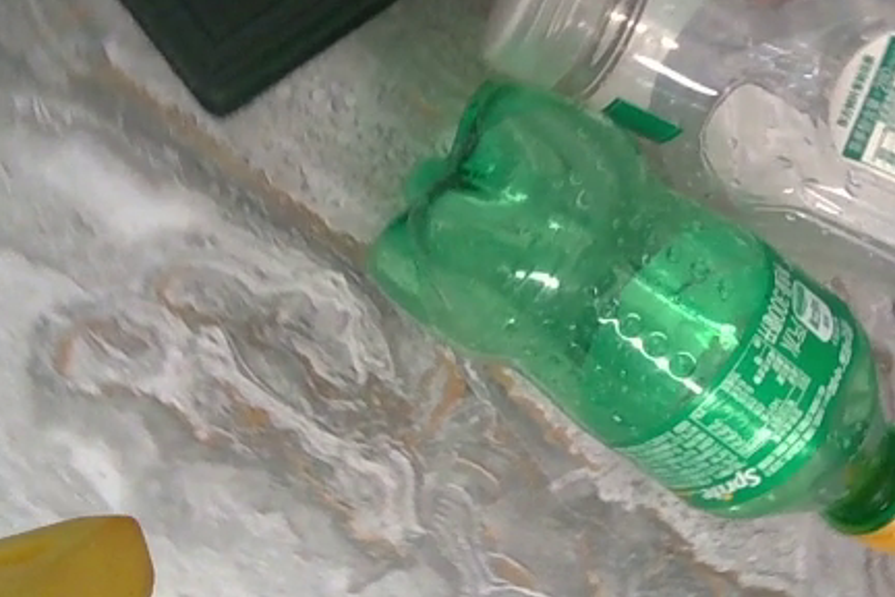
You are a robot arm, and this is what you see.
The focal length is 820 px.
the green bottle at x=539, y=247 fingertip range ... 7.7cm
